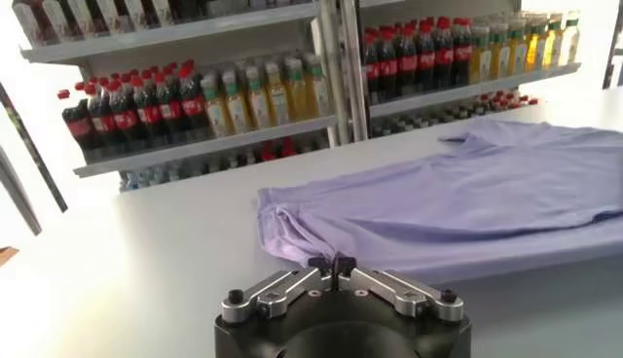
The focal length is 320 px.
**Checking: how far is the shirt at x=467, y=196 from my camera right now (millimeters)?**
395 mm.

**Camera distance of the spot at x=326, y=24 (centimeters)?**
102.6 cm.

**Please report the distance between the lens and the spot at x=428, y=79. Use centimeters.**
116.5 cm.

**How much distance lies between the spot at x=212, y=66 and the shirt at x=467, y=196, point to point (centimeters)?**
117.4 cm.

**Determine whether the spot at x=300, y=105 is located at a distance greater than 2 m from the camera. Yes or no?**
No.

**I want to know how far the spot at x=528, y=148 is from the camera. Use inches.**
19.0 in.

